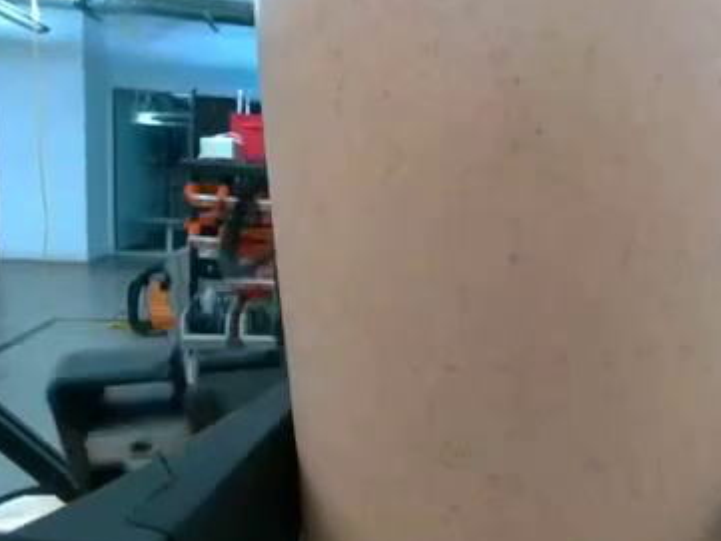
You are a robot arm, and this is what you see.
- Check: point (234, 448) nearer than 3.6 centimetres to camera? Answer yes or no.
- No.
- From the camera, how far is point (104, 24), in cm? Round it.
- 553 centimetres.
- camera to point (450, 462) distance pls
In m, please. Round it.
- 0.07 metres.
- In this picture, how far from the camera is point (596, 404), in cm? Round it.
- 6 centimetres.
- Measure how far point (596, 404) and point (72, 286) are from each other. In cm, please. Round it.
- 577 centimetres.
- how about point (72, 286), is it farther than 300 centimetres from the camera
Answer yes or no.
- Yes.
